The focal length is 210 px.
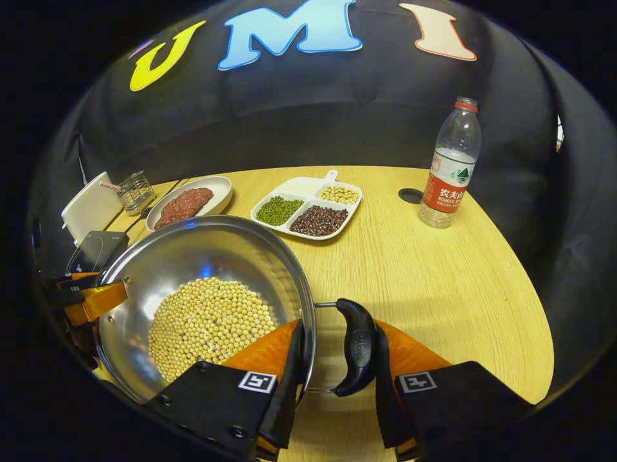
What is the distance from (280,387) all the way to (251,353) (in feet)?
0.114

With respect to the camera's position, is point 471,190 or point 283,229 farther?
point 471,190

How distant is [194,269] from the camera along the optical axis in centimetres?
24.5

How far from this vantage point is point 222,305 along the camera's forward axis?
211 mm

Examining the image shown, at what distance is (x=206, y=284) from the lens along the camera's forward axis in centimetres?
23.7

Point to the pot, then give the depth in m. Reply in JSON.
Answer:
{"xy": [200, 250], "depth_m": 0.243}

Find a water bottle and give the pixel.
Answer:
[447,173]

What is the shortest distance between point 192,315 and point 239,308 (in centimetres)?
6.7

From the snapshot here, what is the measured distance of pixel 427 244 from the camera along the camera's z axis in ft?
0.851

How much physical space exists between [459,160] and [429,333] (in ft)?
0.797

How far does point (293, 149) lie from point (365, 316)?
19.36 inches

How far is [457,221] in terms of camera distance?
28.6 centimetres

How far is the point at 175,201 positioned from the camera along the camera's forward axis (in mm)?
392

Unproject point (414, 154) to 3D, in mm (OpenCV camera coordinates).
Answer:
(264, -227, 448)

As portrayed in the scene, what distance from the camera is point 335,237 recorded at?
0.295m

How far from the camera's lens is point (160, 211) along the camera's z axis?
0.390 metres

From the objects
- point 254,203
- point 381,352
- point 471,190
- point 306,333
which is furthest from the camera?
point 471,190

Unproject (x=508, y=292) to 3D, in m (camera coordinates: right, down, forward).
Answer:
(0.261, 0.092, 0.164)

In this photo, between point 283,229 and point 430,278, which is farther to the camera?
point 283,229
